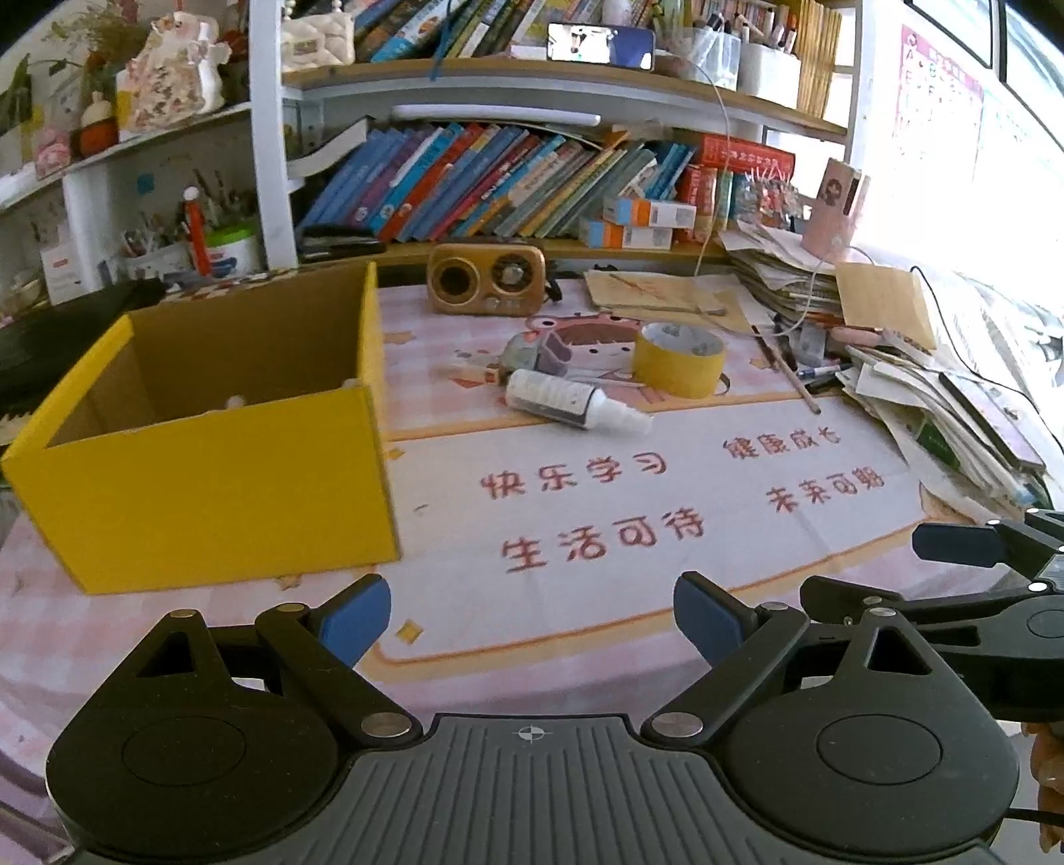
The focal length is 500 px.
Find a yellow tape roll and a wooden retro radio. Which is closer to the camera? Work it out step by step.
Yellow tape roll: at (677, 360), depth ≈ 42.4 cm
Wooden retro radio: at (486, 280), depth ≈ 53.6 cm
Depths: 42.4 < 53.6
Closer: yellow tape roll
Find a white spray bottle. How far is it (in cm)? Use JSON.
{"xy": [572, 402], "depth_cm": 37.5}
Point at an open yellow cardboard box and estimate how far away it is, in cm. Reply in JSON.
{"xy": [220, 467], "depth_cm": 20.4}
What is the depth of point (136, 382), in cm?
32.7
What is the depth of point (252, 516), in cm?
22.7
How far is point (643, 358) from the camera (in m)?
0.445
